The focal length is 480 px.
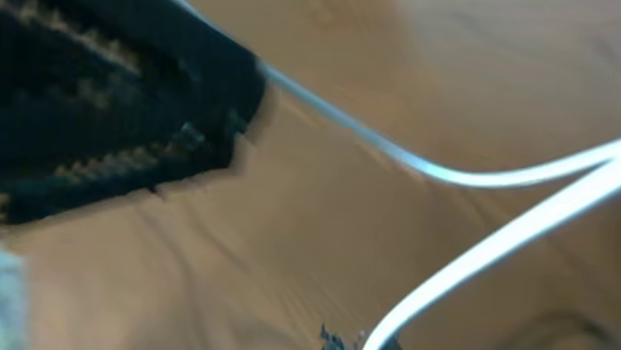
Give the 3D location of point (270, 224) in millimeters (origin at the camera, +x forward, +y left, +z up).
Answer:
(541, 43, -55)

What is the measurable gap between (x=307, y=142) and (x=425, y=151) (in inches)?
6.83

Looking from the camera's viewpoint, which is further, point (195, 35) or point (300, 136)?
point (300, 136)

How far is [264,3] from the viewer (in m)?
0.856

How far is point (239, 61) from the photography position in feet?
0.335

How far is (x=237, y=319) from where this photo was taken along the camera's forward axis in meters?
0.460

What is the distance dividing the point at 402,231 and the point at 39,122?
37.6 centimetres

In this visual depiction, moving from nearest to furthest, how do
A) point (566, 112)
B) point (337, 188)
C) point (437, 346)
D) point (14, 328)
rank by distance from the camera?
point (437, 346) → point (566, 112) → point (337, 188) → point (14, 328)

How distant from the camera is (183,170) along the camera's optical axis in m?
0.166

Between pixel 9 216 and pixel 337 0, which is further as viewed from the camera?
pixel 337 0

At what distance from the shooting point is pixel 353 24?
0.813 meters

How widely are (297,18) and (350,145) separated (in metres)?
0.410

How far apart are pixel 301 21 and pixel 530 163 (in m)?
0.585

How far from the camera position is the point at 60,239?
764 millimetres

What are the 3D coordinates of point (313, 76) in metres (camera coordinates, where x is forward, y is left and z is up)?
(0.747, -0.007, 0.149)

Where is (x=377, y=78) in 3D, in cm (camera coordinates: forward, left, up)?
(65.3, -9.2, 13.0)

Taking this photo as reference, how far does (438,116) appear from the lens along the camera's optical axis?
53.1cm

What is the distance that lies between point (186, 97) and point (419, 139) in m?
0.446

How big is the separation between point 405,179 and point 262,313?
7.53 inches

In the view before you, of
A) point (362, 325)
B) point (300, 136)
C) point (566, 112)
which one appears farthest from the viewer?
point (300, 136)

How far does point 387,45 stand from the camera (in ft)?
2.314

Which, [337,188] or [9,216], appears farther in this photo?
[337,188]

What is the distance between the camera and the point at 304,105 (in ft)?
2.292
